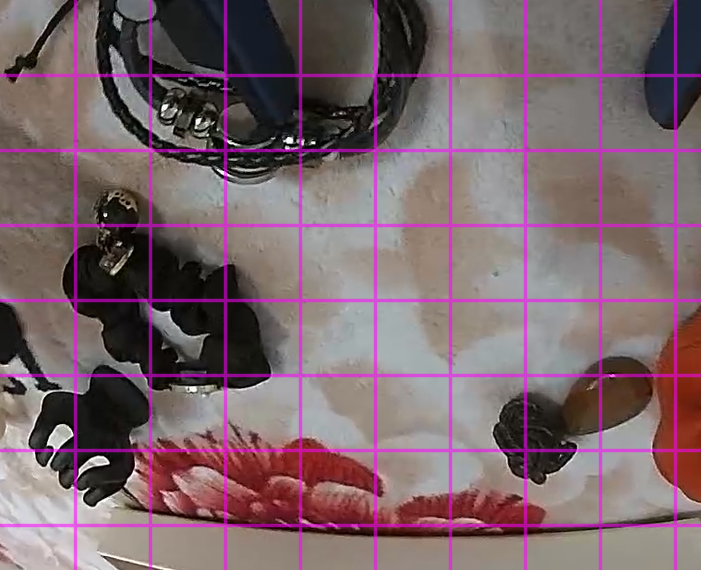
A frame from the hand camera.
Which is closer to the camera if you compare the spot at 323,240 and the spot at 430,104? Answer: spot at 430,104
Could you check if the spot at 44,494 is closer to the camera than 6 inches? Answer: no
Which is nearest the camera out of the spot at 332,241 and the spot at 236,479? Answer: spot at 332,241
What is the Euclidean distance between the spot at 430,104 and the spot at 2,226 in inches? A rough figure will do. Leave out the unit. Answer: 6
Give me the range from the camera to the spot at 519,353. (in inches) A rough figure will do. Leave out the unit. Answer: 6
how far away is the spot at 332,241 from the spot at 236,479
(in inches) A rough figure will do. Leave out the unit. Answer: 6
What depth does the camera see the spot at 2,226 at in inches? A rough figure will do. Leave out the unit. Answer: 7
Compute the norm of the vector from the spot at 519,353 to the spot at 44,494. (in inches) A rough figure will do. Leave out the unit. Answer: 14
